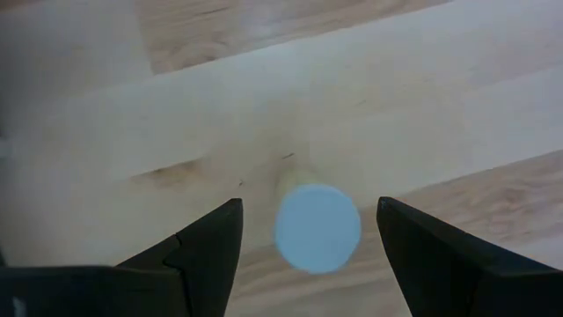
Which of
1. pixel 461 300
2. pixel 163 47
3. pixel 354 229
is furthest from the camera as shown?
pixel 163 47

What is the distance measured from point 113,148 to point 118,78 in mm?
35

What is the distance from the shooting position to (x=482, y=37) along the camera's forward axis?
14.8 cm

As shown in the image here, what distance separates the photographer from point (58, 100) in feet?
0.466

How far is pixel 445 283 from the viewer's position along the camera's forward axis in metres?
0.068

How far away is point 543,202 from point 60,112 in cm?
26.5

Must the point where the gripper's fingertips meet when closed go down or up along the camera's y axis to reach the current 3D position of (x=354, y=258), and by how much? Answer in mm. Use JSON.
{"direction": "down", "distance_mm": 35}

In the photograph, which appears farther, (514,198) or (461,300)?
(514,198)

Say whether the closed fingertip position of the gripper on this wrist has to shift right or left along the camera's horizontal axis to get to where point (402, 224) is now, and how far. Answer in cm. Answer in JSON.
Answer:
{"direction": "right", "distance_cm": 2.6}

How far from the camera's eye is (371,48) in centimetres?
14.6

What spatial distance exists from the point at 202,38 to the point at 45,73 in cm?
8.0

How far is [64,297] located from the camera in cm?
3.6

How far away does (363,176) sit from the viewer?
154 mm

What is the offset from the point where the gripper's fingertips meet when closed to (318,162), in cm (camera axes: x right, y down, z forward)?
(0.8, -1.9, 4.2)

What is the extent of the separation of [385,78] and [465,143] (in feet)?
0.188

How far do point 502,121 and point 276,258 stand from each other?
0.473 ft

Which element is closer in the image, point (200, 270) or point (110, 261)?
point (200, 270)

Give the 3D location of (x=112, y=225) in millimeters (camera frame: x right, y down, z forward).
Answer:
(-92, 34, 151)

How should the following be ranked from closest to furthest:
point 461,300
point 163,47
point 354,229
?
point 461,300
point 354,229
point 163,47

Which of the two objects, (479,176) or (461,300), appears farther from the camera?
(479,176)

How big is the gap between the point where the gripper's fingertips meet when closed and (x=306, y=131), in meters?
0.053

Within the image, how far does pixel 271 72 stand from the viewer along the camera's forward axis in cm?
14.5

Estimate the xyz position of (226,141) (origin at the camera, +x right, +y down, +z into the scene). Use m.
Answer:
(-0.030, -0.010, 0.148)

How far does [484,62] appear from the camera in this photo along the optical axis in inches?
5.89

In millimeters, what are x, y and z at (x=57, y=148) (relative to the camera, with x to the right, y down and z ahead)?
(-116, -7, 145)

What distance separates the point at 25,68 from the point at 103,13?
0.156 feet

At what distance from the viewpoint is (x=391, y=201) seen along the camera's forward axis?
101 mm
